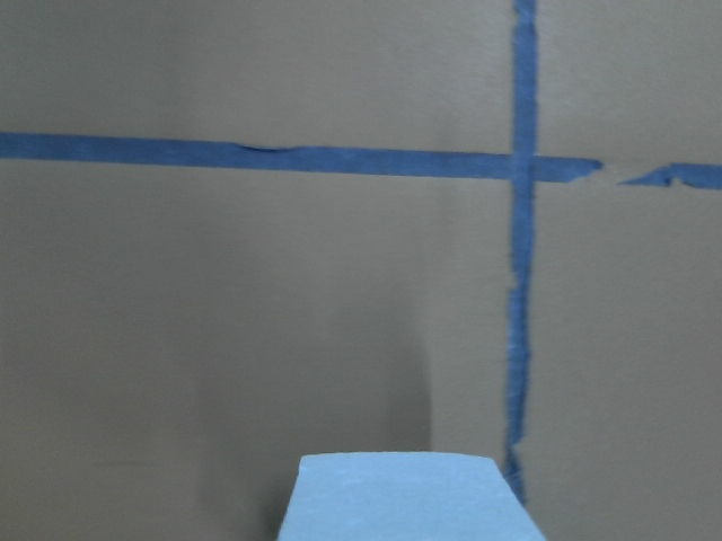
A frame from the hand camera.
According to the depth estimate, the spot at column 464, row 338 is 19.2 cm from the camera.
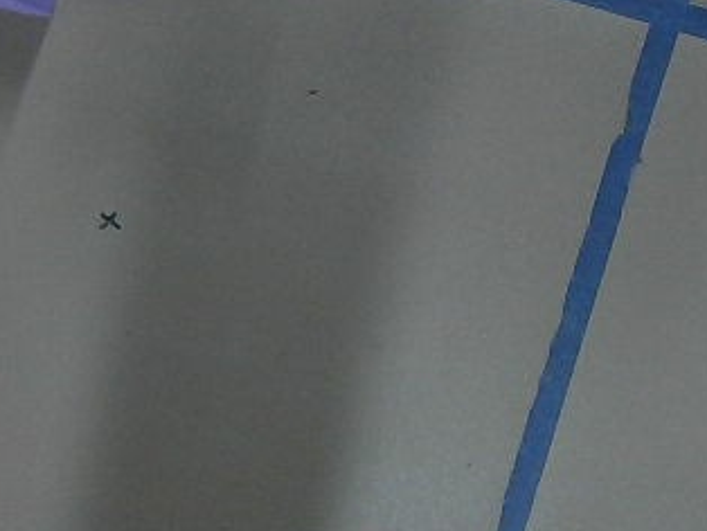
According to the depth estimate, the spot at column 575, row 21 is 35.3 cm from the camera.
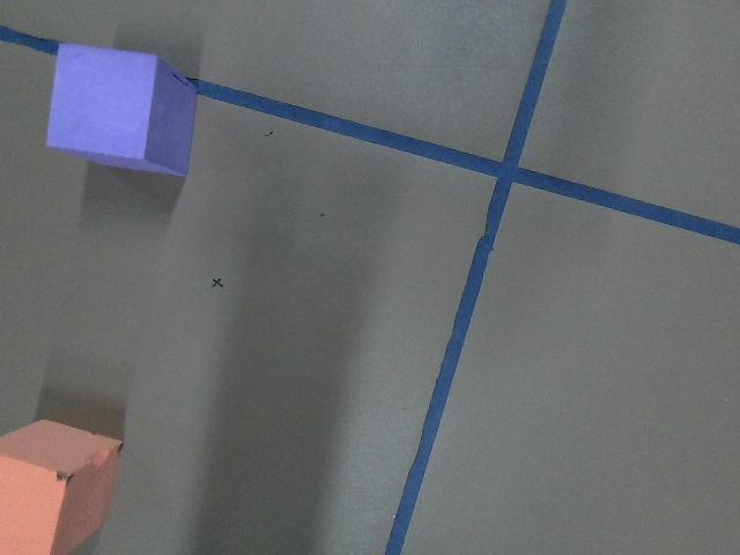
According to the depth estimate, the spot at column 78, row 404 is 37.3 cm from the camera.
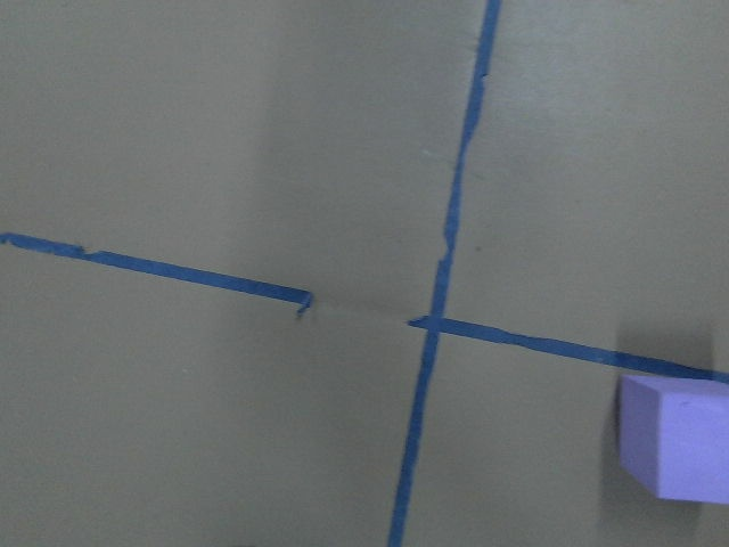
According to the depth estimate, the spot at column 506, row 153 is 36.7 cm from the camera.
